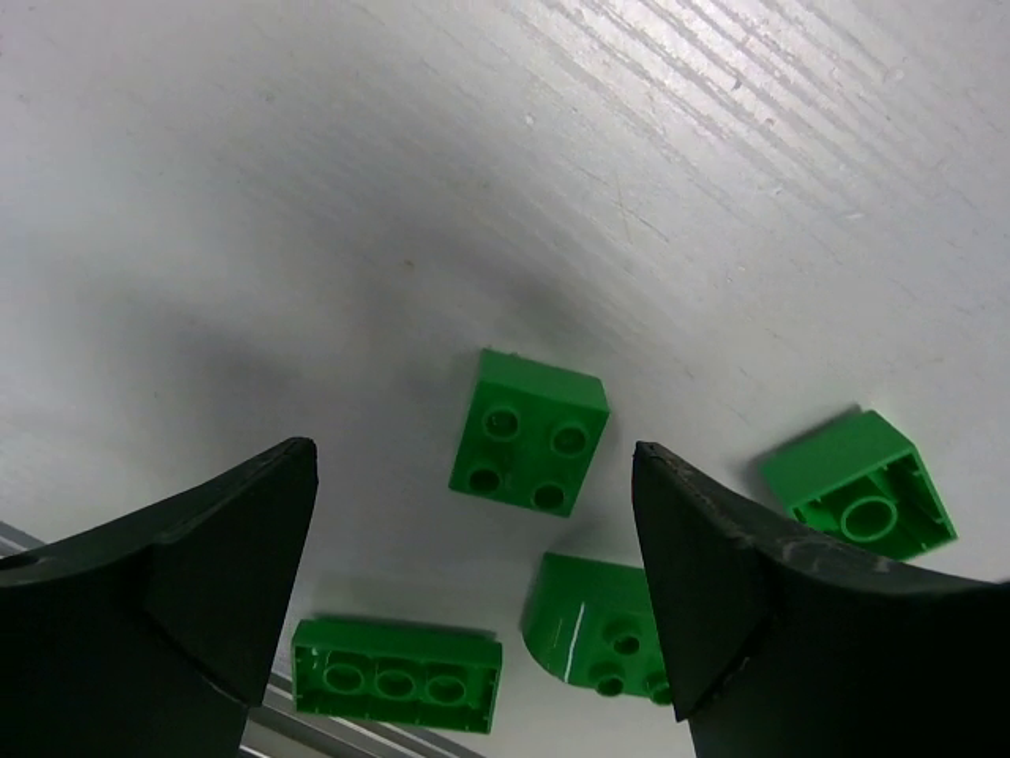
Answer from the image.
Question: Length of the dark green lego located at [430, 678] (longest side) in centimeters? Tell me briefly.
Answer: That's around 6 cm.

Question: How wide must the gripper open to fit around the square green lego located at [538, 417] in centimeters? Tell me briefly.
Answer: Close to 3 cm.

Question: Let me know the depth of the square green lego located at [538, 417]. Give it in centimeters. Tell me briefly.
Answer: The camera is 14 cm from the square green lego located at [538, 417].

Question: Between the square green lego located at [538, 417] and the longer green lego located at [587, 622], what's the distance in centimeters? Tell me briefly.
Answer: Estimated: 7 cm.

